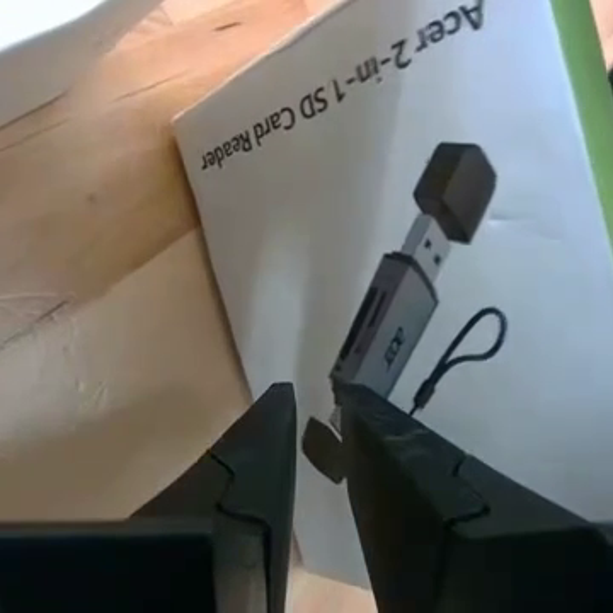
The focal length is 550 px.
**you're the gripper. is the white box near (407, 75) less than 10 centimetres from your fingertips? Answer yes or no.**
yes

